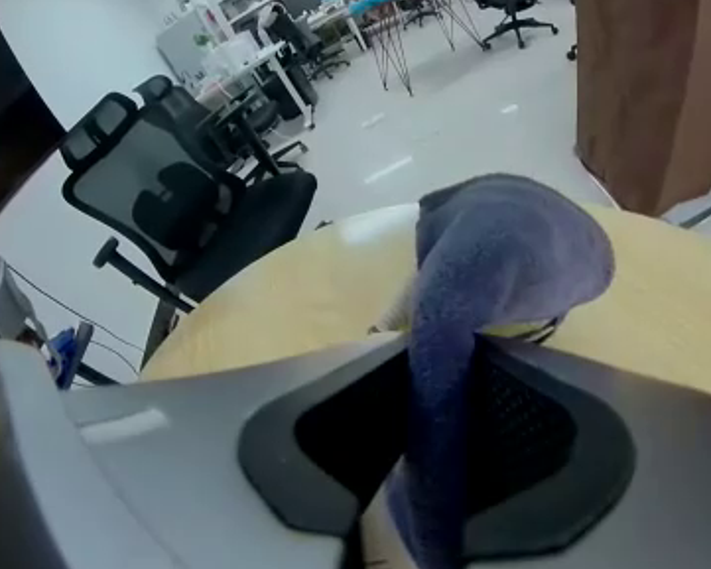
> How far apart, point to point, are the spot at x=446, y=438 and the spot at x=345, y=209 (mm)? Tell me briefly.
The distance of the spot at x=446, y=438 from the spot at x=345, y=209 is about 1553 millimeters.
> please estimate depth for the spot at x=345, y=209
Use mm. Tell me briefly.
Along the camera's viewing axis, the spot at x=345, y=209 is 1584 millimeters out.
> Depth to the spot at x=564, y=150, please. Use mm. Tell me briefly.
Seen from the camera, the spot at x=564, y=150 lies at a depth of 969 millimeters.
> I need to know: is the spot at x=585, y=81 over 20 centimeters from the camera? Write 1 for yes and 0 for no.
1
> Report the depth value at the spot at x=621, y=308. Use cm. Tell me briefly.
The spot at x=621, y=308 appears at a camera distance of 11.2 centimeters.
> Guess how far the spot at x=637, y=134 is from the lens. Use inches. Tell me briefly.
From the lens, the spot at x=637, y=134 is about 14.9 inches away.
